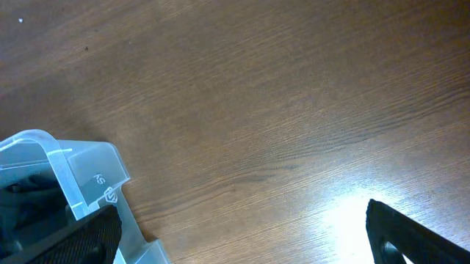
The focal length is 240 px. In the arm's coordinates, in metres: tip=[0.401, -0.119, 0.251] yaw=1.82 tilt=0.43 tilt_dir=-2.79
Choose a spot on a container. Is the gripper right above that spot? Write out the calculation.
Container: at (84, 163)
Spot straight below the gripper: (242, 153)
Gap right in the picture ≈ -0.179 m
Gap up in the picture ≈ -0.004 m
Picture right, in the arm's axes = (cos(yaw), sin(yaw)) = (cos(1.82), sin(1.82)) = (-0.247, 0.969)
Picture up, in the arm's axes = (-sin(yaw), cos(yaw)) = (-0.969, -0.247)
Move = gap right · picture right + gap up · picture up = -0.179 · (-0.247, 0.969) + (-0.004) · (-0.969, -0.247) = (0.048, -0.172) m
Target = tip + move = (0.401, -0.119) + (0.048, -0.172) = (0.449, -0.291) m
Distance to move = √(0.048² + (-0.172)²) = 0.179 m
Lined up (within 0.02 m)? 0.179 ≥ 0.02, so no
